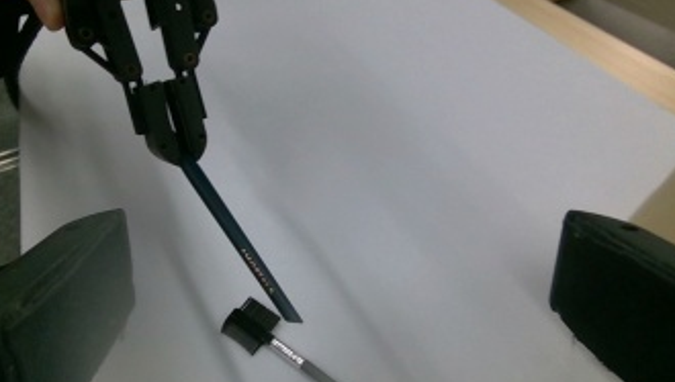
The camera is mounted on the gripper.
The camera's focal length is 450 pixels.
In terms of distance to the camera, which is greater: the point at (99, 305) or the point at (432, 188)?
point at (432, 188)
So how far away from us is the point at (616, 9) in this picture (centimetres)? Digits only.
150.7
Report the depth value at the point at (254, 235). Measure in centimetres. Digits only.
28.3
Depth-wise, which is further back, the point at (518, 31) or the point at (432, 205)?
point at (518, 31)
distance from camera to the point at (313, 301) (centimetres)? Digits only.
25.4
